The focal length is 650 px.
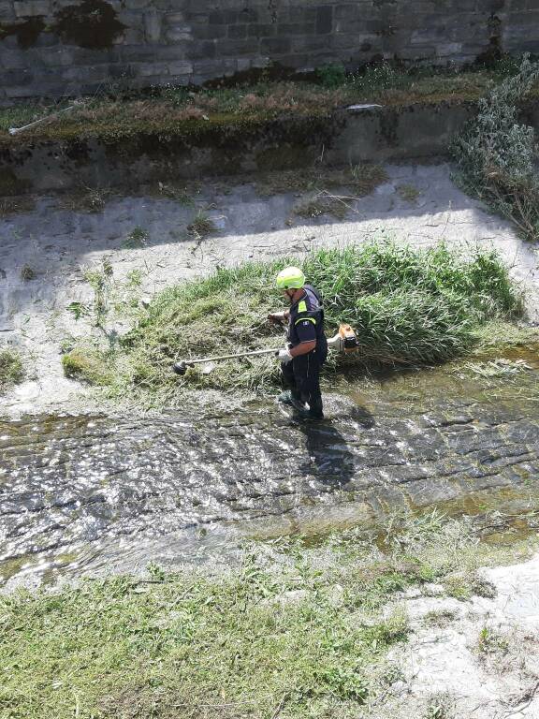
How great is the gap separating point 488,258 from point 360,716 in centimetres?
522

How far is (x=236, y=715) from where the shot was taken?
3775 millimetres

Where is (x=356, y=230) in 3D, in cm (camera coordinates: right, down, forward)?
(107, -159, 802)

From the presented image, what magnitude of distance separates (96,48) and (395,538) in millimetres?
6966

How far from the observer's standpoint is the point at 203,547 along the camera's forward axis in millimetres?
4887

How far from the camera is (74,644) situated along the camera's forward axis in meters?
4.11

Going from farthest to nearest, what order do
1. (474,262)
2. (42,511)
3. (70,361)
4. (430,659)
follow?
(474,262)
(70,361)
(42,511)
(430,659)

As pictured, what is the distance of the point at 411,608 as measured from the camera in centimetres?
438

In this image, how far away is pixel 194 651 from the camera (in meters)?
4.09

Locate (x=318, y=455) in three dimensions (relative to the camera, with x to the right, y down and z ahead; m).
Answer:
(0.43, 0.85, 5.74)

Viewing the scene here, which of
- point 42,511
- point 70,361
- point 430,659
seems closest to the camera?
point 430,659

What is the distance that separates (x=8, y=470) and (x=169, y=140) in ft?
15.2

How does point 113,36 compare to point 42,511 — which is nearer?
point 42,511

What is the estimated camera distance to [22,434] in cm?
570

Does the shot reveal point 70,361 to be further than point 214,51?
No

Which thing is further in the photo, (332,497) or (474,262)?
(474,262)

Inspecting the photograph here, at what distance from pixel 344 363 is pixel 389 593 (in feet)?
8.69

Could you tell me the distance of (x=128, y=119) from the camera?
8.05 metres

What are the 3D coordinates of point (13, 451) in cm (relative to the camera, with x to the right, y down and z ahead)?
(-218, 78, 553)

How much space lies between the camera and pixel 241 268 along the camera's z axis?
7.18m

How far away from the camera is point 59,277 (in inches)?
280

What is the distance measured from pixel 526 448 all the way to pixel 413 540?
5.29ft

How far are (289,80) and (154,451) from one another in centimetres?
602
